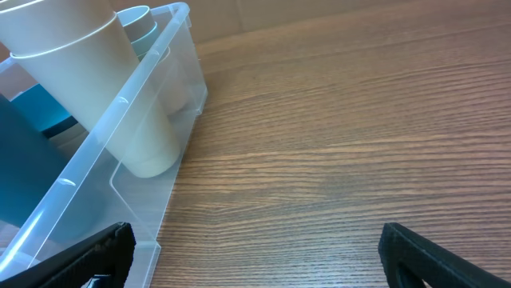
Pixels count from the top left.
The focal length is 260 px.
Aligning the TCP with the container at (97, 185) requires a shift to the left.
